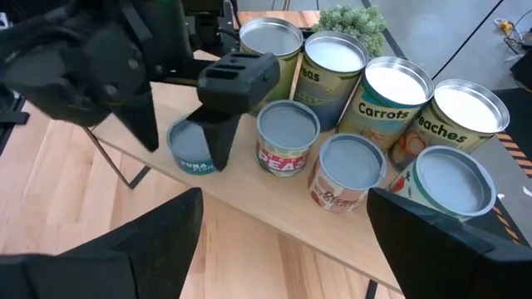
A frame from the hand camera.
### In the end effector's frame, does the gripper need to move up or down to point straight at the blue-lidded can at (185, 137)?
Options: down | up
down

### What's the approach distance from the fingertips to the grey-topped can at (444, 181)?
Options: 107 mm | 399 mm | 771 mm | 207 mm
107 mm

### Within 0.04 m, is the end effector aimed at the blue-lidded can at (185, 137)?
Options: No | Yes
No

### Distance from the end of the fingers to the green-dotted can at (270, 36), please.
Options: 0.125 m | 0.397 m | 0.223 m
0.223 m

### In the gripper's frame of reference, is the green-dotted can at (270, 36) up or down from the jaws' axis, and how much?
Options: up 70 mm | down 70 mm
up 70 mm

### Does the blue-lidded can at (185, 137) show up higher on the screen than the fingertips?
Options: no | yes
yes

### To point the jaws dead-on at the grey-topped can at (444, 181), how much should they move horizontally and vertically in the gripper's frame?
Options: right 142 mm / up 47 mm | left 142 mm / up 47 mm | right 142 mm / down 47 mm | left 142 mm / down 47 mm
right 142 mm / down 47 mm

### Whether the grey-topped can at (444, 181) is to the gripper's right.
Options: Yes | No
Yes

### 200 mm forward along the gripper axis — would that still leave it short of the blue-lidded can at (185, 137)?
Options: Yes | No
No

